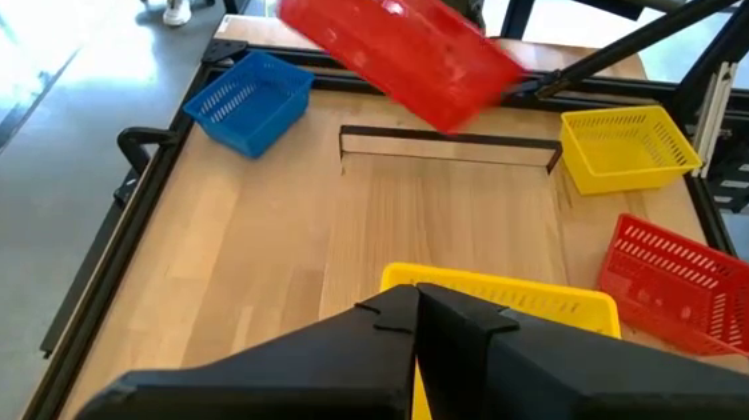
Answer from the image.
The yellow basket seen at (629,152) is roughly 0.172 m across.
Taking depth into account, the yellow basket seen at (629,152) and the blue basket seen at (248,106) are 0.596 m apart.
